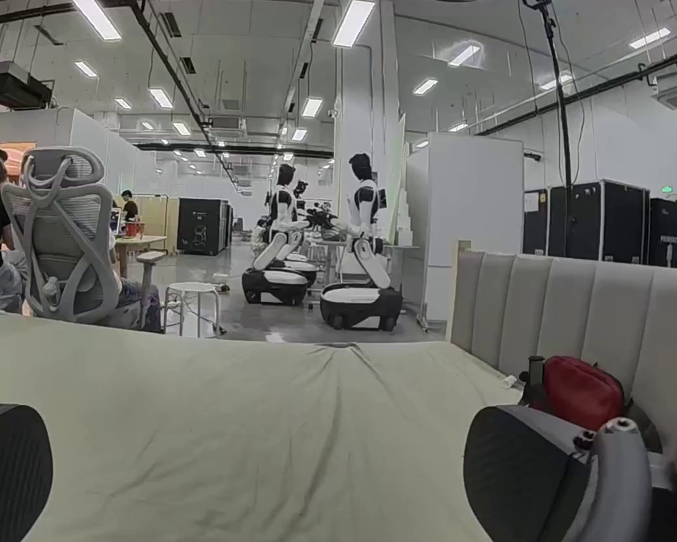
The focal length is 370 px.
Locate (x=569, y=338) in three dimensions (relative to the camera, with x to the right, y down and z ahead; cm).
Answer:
(56.0, 17.3, 79.4)

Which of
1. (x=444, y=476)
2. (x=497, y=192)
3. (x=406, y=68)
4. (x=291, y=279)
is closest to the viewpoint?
(x=444, y=476)

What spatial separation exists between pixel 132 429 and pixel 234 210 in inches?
307.49

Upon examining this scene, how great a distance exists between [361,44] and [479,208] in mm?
4311

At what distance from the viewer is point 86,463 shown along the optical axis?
17.97 inches

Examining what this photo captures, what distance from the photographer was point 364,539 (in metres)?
0.428

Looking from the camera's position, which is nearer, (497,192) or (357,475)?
(357,475)

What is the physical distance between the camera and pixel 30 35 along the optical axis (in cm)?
460.5

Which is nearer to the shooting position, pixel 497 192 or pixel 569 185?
pixel 569 185

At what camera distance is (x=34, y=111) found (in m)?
5.054

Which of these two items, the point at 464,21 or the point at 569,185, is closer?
the point at 569,185

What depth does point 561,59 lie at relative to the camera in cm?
596.6

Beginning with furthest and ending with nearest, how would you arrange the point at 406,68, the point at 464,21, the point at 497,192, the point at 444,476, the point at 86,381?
the point at 406,68
the point at 464,21
the point at 497,192
the point at 86,381
the point at 444,476

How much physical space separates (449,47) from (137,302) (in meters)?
7.678

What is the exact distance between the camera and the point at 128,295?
1545mm

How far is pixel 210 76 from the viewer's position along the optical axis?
747.0 centimetres

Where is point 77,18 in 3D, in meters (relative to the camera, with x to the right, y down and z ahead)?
(-4.792, -4.794, 4.671)

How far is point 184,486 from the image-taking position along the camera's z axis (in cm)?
47.8

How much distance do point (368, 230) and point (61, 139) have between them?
613.6 cm

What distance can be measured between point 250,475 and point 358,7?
4473 mm

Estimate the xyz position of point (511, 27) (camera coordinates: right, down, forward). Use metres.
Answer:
(3.682, -4.544, 5.845)

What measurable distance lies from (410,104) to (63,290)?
795.8cm

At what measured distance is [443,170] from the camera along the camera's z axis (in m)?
3.258
